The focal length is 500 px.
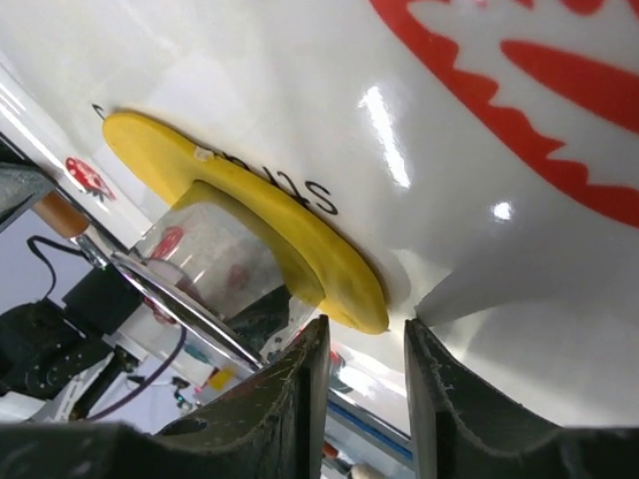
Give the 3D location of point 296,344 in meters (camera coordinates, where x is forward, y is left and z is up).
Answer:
(0.119, 0.005, -0.025)

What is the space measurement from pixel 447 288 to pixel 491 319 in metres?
0.012

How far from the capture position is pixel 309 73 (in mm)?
84

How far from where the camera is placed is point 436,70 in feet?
0.213

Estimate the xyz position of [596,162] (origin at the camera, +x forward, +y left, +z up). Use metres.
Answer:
(0.059, -0.035, 0.010)

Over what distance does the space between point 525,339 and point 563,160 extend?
58 millimetres

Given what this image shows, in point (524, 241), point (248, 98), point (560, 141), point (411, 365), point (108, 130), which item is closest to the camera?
point (560, 141)

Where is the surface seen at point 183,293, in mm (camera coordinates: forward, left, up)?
(132, 34, -14)

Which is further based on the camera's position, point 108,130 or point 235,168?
point 108,130

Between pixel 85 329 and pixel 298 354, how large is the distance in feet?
1.569

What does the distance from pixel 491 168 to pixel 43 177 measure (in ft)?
0.948

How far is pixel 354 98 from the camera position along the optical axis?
81 mm

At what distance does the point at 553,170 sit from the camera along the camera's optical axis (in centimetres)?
6.5

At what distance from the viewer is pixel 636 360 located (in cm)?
8.4

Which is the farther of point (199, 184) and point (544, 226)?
point (199, 184)

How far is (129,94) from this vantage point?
147 mm

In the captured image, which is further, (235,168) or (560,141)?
(235,168)

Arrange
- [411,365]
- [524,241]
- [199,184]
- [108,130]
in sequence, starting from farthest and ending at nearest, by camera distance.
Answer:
[108,130] → [199,184] → [411,365] → [524,241]

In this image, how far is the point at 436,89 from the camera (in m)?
0.067

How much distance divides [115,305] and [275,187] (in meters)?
0.461

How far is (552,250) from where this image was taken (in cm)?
7.8

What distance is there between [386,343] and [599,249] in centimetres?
11.6

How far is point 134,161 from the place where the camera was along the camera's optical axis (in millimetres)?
182
